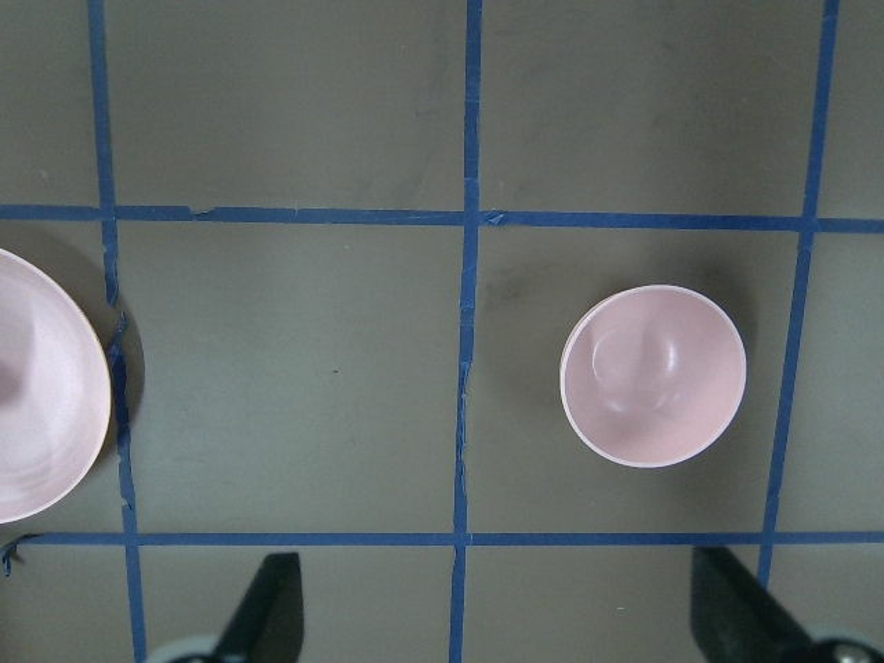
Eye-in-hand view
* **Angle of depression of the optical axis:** 79 degrees
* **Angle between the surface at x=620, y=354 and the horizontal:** 1 degree
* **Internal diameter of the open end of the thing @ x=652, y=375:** 11.1cm
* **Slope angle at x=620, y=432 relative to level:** 65 degrees
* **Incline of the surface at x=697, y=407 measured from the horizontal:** 63 degrees
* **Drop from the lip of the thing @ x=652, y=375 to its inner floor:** 4.8cm
